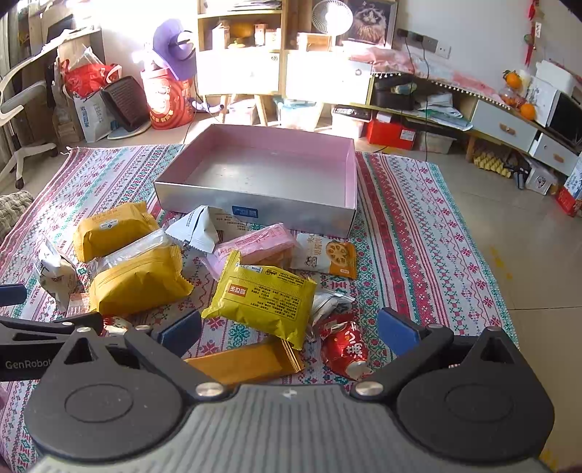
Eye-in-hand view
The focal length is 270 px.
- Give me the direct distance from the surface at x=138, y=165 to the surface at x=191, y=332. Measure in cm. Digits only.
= 44.0
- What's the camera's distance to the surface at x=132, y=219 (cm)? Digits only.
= 28.6
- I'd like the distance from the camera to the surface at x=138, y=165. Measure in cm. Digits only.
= 42.9
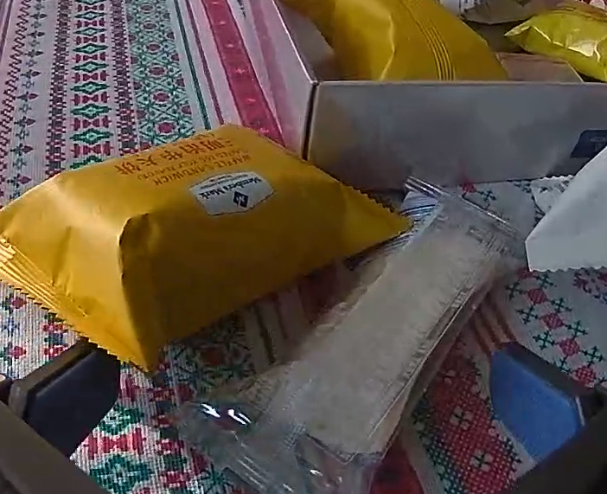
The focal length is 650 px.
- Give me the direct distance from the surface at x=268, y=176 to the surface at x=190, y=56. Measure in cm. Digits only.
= 14.2
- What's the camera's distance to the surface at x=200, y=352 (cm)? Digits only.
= 18.4
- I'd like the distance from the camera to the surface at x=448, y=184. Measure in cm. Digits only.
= 24.0
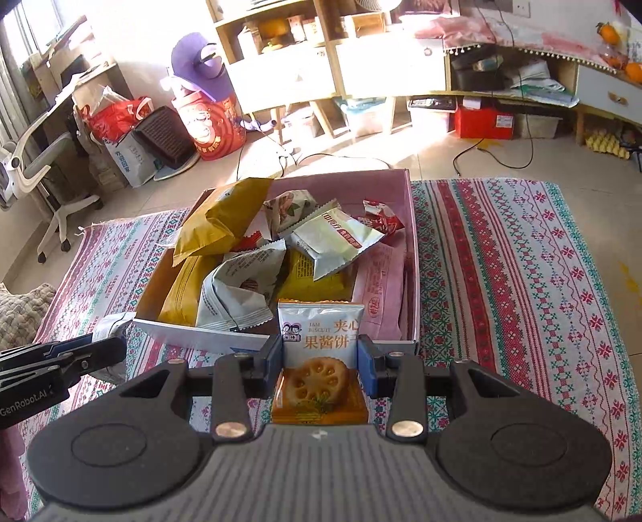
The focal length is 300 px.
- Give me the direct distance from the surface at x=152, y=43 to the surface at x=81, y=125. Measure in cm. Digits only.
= 56.7
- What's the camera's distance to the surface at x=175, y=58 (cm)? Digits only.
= 84.1
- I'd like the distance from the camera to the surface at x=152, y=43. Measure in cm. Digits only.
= 99.0
